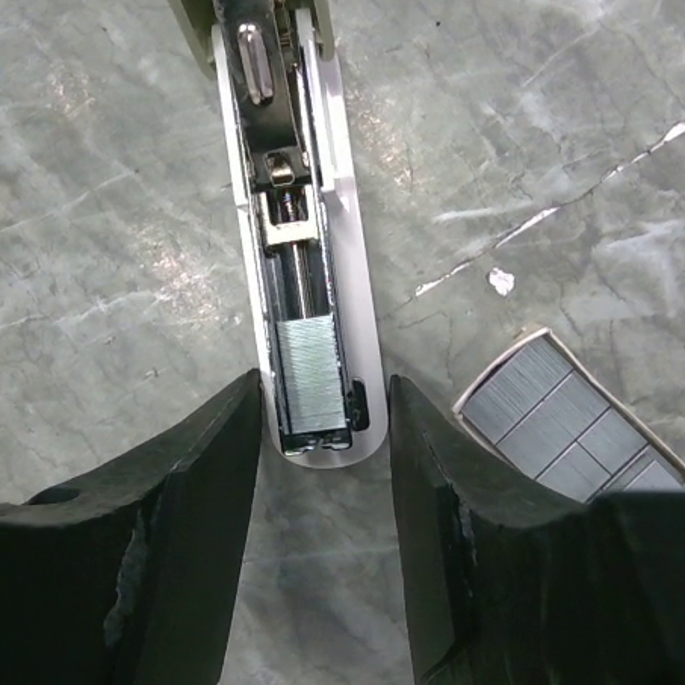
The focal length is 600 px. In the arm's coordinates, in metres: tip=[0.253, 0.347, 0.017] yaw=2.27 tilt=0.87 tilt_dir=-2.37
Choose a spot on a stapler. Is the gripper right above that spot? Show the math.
Stapler: pixel (253, 15)
Going straight down, the gripper lands at: (322, 393)
Gap right in the image: about -0.010 m
Gap up in the image: about 0.079 m
Image right, in the arm's axes = (cos(yaw), sin(yaw)) = (cos(2.27), sin(2.27)) = (-0.644, 0.765)
Image up, in the arm's axes = (-sin(yaw), cos(yaw)) = (-0.765, -0.644)
Move = gap right * image right + gap up * image up = -0.010 * (-0.644, 0.765) + 0.079 * (-0.765, -0.644) = (-0.054, -0.059) m
Target = tip + move = (0.253, 0.347) + (-0.054, -0.059) = (0.199, 0.288) m
Distance to move = sqrt((-0.054)^2 + (-0.059)^2) = 0.080 m
Lined up (within 0.02 m)? 0.080 >= 0.02, so no
